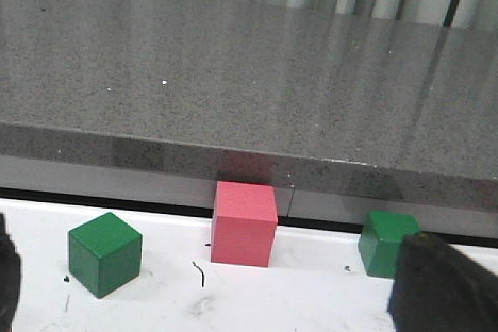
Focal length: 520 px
Operator: The gripper's maximum opening is 6 inches. Is the green cube @ (104,246) too wide to go between the fingers? True or false?
Robot: False.
Operator: Taking the pink cube @ (244,217) as the fixed target, in which direction, right or left, must the green cube @ (104,246) travel within the frame?
Robot: Right.
Operator: Would you say the pink cube @ (244,217) is narrower than 5 inches? True or false?
Robot: True.
